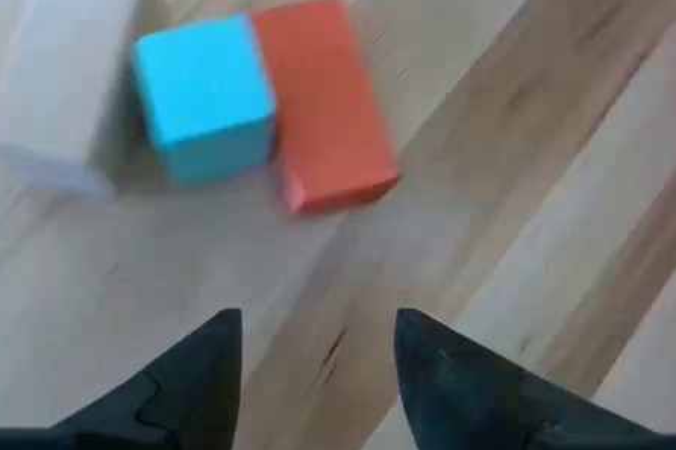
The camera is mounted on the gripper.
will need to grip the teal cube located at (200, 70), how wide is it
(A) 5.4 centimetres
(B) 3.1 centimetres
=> (B) 3.1 centimetres
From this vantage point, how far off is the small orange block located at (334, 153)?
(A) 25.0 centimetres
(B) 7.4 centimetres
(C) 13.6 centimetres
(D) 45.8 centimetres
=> (C) 13.6 centimetres
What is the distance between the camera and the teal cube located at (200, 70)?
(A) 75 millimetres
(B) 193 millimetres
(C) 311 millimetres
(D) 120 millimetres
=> (D) 120 millimetres
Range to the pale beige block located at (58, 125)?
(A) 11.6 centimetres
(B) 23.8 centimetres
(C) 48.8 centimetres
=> (A) 11.6 centimetres
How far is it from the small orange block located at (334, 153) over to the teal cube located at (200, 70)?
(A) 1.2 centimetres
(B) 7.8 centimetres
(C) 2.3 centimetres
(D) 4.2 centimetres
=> (D) 4.2 centimetres
